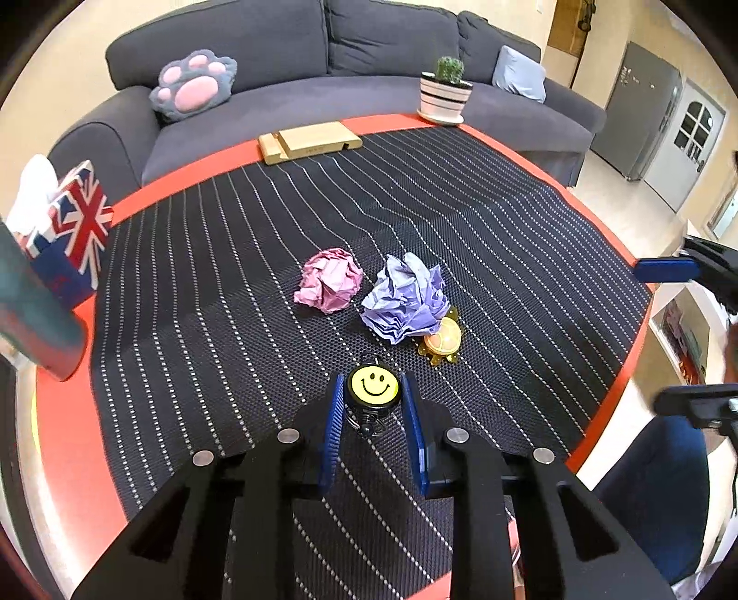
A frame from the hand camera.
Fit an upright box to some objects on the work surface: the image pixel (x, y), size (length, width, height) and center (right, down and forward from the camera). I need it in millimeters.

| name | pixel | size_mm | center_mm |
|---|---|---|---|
| purple crumpled paper | [407, 298] | [49, 48, 38] | [23, 2, 176] |
| pink crumpled paper | [331, 278] | [42, 31, 35] | [-26, -6, 179] |

